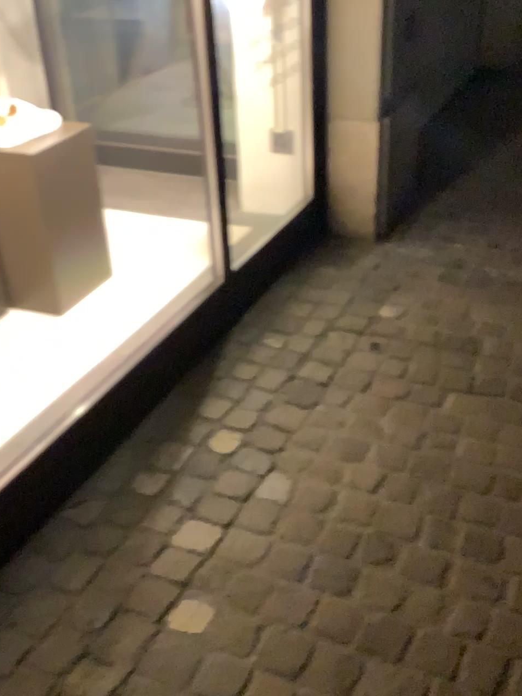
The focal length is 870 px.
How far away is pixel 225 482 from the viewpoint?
2.02 meters

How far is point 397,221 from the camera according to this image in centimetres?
328

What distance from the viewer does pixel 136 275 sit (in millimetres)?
2821

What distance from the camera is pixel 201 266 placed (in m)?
2.54

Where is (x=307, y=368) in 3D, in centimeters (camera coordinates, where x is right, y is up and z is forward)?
(13, -6, 242)

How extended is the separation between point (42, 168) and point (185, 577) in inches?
50.2

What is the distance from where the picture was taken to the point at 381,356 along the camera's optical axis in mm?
2484

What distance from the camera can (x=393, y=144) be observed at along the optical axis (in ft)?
10.6

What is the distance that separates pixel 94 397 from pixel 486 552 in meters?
0.95

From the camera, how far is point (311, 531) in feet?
6.18

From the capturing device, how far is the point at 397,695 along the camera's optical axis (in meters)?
1.53

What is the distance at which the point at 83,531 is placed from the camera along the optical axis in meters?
1.88

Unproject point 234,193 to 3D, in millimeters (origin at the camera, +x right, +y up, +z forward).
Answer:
(-88, 505, 2852)

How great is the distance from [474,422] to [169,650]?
1.00 m

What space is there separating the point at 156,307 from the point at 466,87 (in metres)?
3.05

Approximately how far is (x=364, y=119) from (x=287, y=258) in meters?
0.54

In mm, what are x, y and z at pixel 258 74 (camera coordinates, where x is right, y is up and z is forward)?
(-8, 935, 2991)

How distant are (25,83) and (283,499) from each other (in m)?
2.37
